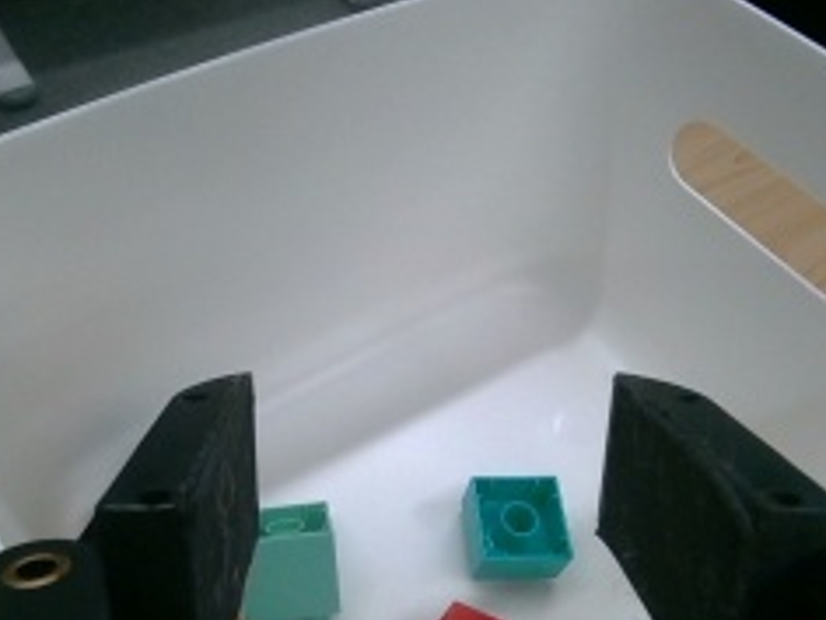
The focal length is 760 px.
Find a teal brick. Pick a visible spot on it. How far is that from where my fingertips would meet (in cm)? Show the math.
Where the fingertips would meet: at (423, 444), depth ~ 11.4 cm
Teal brick: at (519, 544), depth ~ 26.0 cm
Forward = object depth - fingertip depth = 26.0 - 11.4 = 14.6 cm
Right of the fingertips ~ 4.6 cm
Down from the fingertips ~ 4.4 cm
Total distance = sqrt(forward**2 + right**2 + down**2) = sqrt(14.6**2 + 4.6**2 + 4.4**2) = 15.9 cm
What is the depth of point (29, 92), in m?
1.38
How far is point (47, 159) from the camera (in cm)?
18.2
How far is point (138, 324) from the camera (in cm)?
24.1
